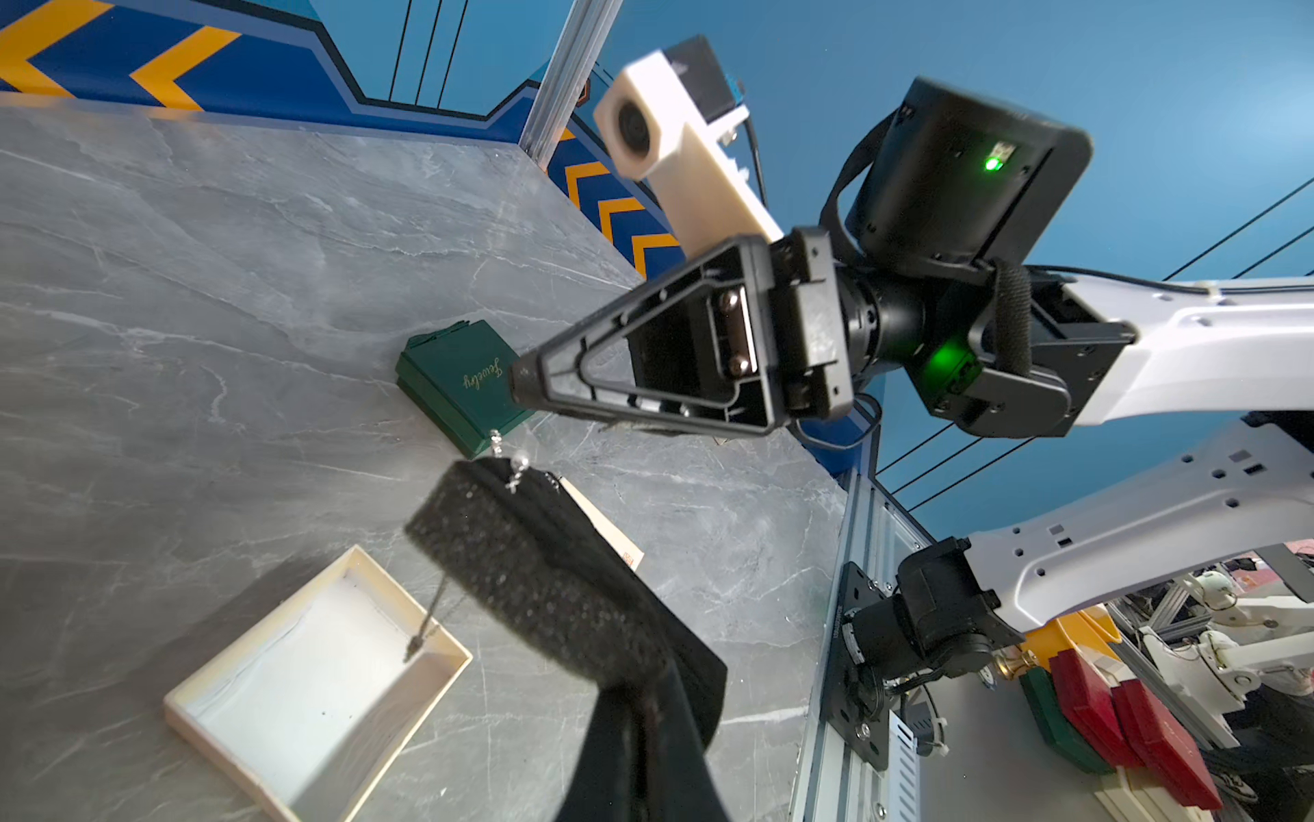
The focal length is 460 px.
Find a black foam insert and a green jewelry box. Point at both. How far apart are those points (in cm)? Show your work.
Black foam insert: pixel (542, 570), depth ~ 7.6 cm
Green jewelry box: pixel (463, 385), depth ~ 34.2 cm
Gap across the image ~ 12.3 cm
Depth gap = 34.2 - 7.6 = 26.6 cm
Distance = sqrt(gap across the image**2 + depth gap**2) = sqrt(12.3**2 + 26.6**2) = 29.3 cm
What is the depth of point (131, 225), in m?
0.31
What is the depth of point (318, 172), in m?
0.44
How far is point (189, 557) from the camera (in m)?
0.23
